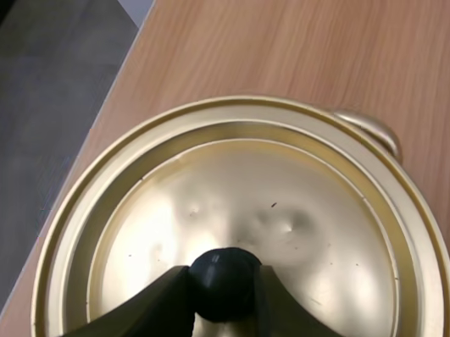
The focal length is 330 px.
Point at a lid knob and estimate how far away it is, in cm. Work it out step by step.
Pixel: (225, 271)
Edges: (224, 248), (224, 321)
Size in the image = 321 - 248 = 73 px
Actual size ~ 2.6 cm
Depth = focal length * actual size / size in the image = 330 * 2.6 / 73 = 11.8 cm
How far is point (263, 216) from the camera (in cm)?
14.1
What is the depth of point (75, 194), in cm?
14.1
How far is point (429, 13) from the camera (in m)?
0.263
